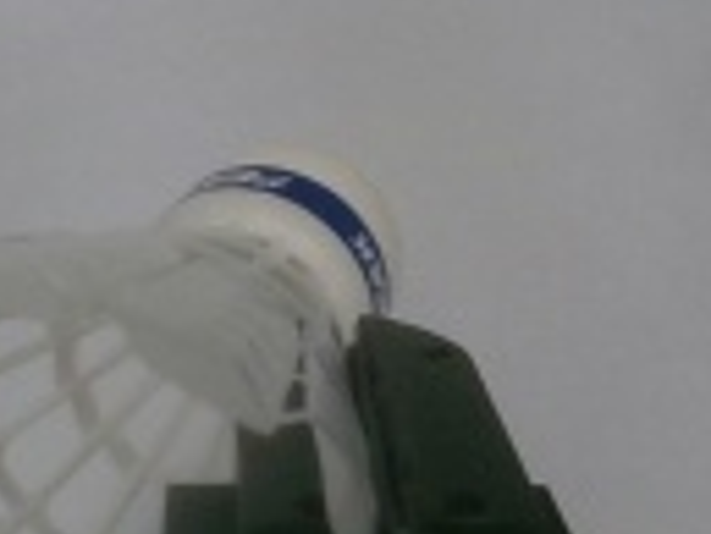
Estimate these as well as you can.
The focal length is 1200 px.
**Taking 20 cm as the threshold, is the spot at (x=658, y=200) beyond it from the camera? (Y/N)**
Y

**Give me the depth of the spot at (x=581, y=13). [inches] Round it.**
I'd estimate 12 in.

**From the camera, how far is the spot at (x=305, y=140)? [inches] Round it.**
Depth: 10 in.

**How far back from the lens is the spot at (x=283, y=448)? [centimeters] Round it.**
Looks like 9 cm.

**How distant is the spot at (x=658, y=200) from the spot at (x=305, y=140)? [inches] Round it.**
Approximately 4 in.

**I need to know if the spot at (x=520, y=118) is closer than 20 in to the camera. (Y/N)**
Y

